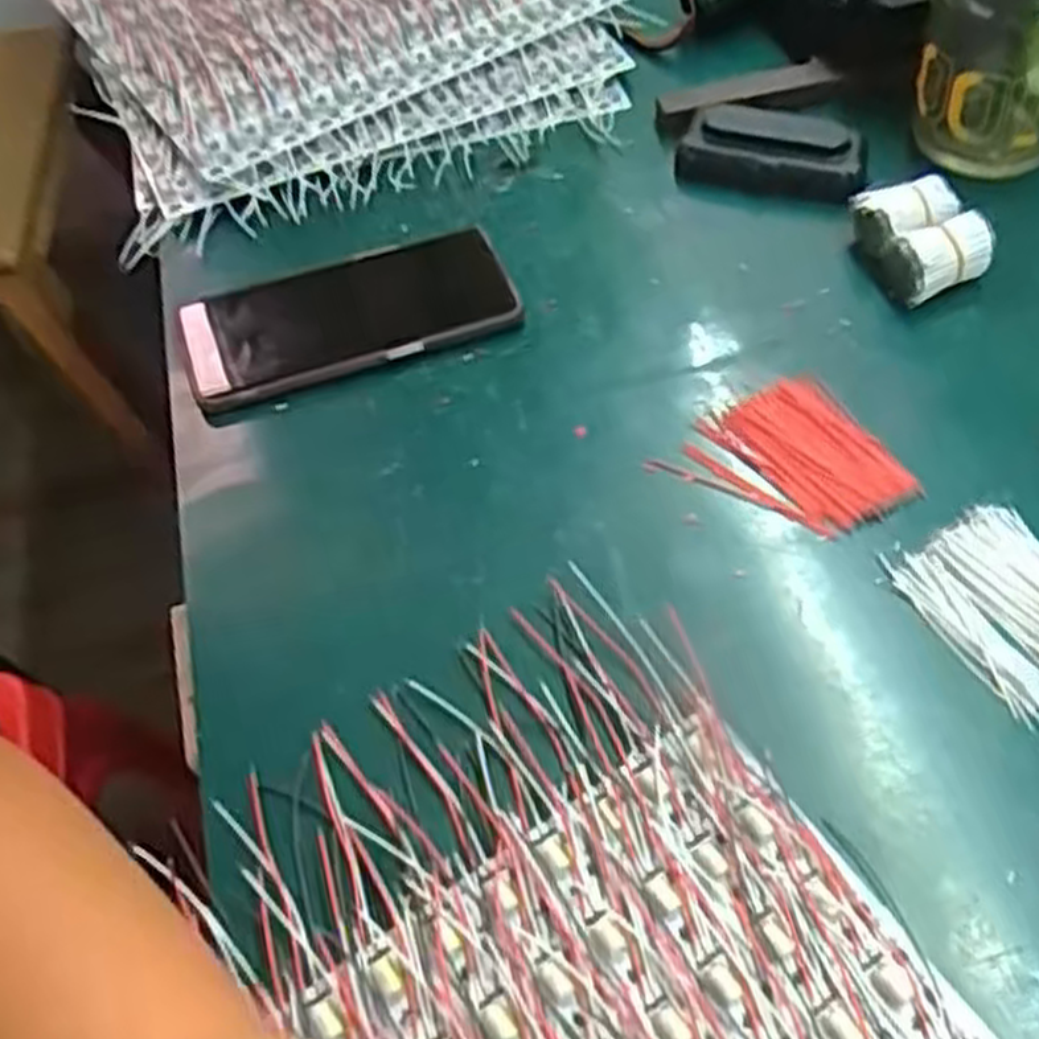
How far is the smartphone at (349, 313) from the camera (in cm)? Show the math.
Edge pixels: (187, 368), (505, 269)
Real size across the line of sight ~ 17.1 cm
Size in the image = sqrt((505 - 187)**2 + (368 - 269)**2) = 333 px
Focal length ~ 1060 px
Distance = focal length * real size / size in the image = 1060 * 17.1 / 333 = 54.4 cm
